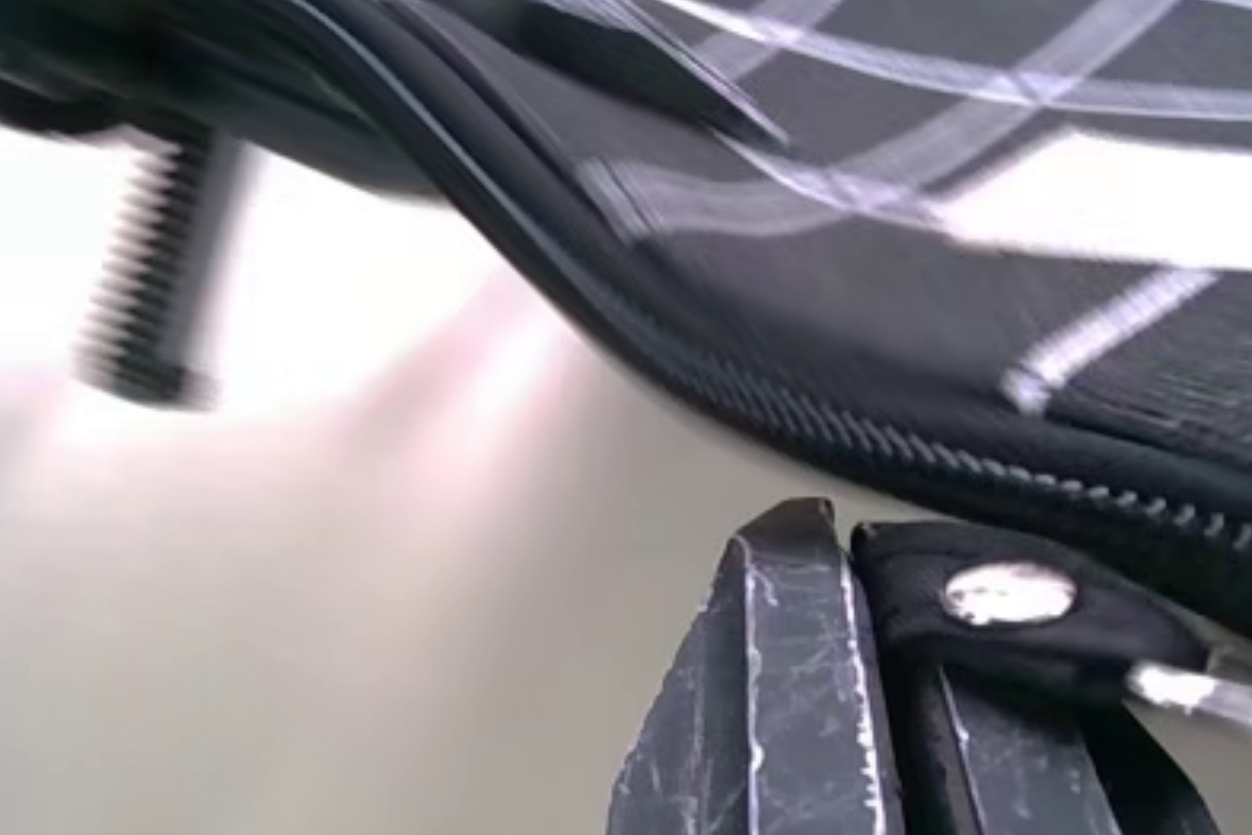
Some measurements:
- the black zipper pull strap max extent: 2.1 centimetres.
